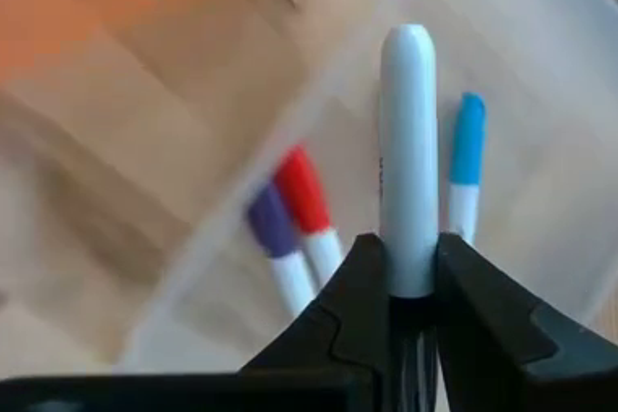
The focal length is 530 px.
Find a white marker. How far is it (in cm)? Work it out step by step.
Pixel: (409, 195)
Edges: (409, 25), (409, 297)
Size in pixels = 297 − 25 = 272 px
Real size ≈ 5.1 cm
Depth = focal length × real size ÷ size in pixels = 530 × 5.1 ÷ 272 = 9.9 cm
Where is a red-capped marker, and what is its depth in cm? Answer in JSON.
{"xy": [297, 182], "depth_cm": 20.0}
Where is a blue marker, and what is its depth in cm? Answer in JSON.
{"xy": [471, 127], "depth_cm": 22.5}
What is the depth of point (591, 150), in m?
0.261
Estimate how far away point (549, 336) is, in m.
0.067
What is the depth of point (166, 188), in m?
0.193
